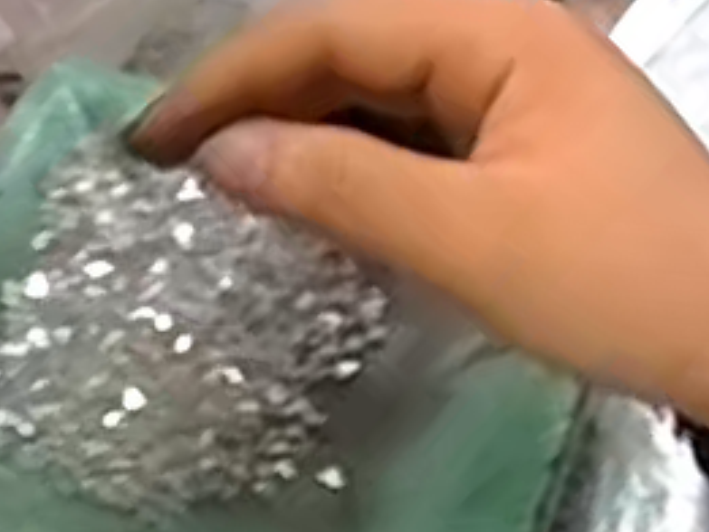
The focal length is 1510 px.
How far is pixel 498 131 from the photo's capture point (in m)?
0.307

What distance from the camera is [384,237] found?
30.1 centimetres

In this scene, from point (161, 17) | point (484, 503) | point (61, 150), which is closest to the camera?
point (484, 503)

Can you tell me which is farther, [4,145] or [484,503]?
[4,145]

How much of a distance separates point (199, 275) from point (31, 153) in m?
0.072

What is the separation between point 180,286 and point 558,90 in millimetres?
166

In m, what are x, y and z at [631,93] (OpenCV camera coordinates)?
(0.058, -0.036, 0.314)

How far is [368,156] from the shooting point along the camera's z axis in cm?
29.6

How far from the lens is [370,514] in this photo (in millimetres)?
403

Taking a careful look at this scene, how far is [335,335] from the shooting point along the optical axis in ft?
1.420

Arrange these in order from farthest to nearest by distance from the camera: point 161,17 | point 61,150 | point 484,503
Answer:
point 161,17, point 61,150, point 484,503

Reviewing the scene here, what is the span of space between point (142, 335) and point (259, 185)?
13.4 cm

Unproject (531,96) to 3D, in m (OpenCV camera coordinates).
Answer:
(0.036, -0.034, 0.306)

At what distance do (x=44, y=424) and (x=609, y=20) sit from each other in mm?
301

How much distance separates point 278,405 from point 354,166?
0.140m

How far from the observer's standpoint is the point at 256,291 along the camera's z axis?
43.8 cm

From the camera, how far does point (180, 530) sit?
1.314 feet

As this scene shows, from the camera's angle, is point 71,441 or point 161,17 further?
point 161,17

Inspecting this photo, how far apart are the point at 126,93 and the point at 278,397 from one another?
0.123 m

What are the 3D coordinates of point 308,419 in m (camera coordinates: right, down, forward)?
(-0.013, 0.042, 0.423)

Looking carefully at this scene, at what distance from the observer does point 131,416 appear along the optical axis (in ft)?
1.369

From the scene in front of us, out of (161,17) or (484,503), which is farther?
(161,17)

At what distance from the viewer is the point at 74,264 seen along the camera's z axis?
1.472ft
